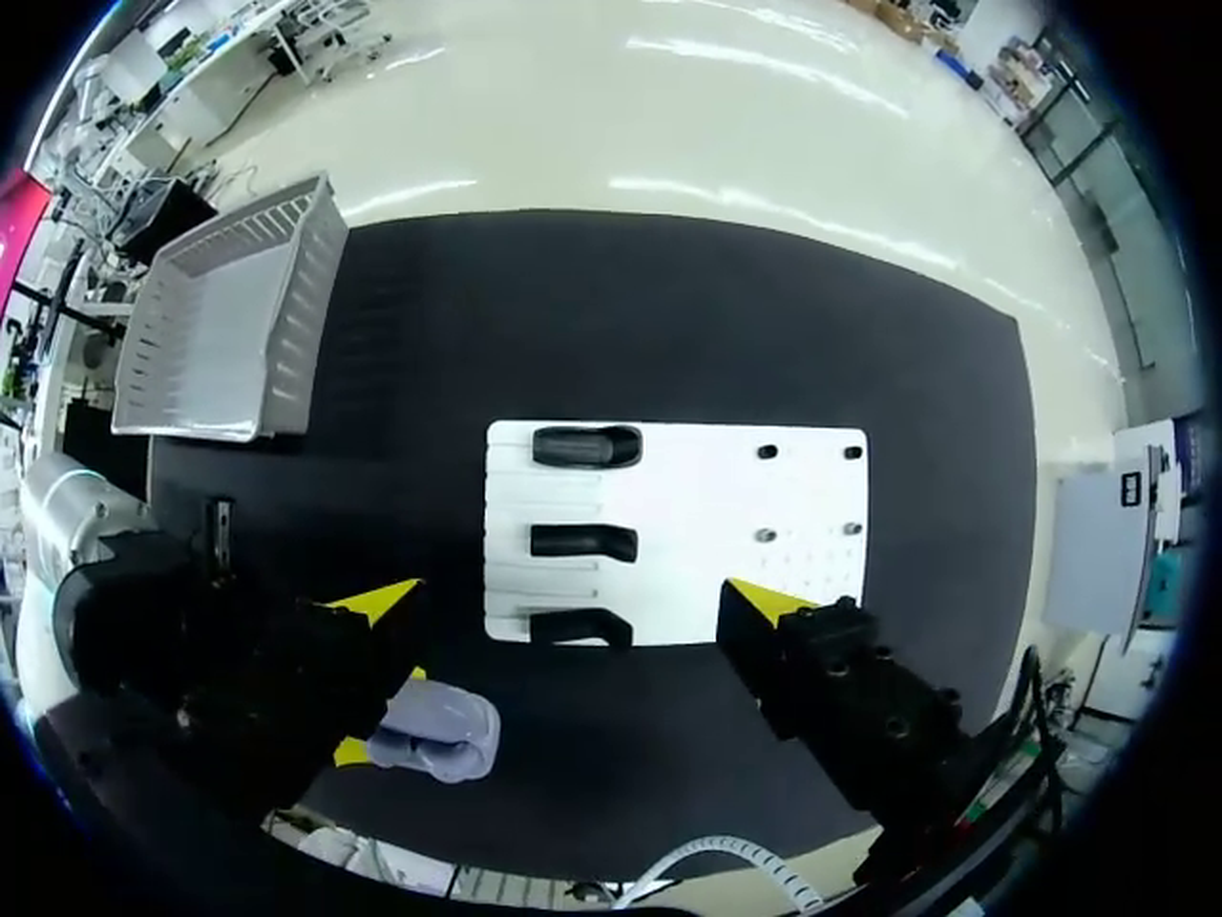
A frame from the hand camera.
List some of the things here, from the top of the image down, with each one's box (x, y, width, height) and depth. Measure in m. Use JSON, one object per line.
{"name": "white plastic board", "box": [485, 420, 384, 226], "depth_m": 0.268}
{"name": "black handle", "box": [533, 426, 110, 44], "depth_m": 0.247}
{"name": "black handle", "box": [531, 523, 107, 41], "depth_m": 0.246}
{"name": "black handle", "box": [529, 608, 105, 42], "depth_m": 0.238}

